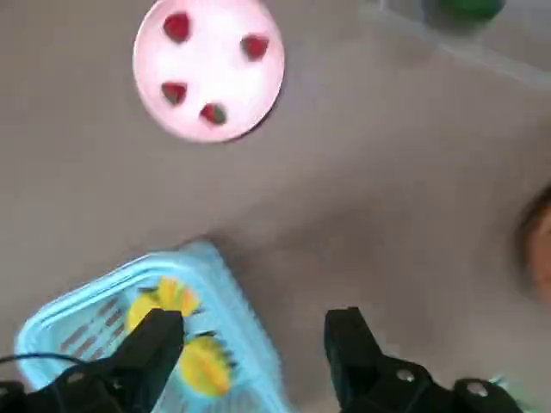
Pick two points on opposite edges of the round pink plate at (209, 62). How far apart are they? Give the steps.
Real size: about 20.1 cm
Edges: (133, 71), (283, 71)
Apparent size = 283 - 133 = 150 px
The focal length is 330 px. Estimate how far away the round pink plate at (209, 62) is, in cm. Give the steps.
Depth = focal length * real size / apparent size = 330 * 20.1 / 150 = 44.2 cm
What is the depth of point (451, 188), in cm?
50.0
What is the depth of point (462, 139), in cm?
48.4
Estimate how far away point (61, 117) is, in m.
0.48
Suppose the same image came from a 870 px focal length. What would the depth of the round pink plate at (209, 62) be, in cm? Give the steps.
Depth = focal length * real size / apparent size = 870 * 20.1 / 150 = 116.6 cm
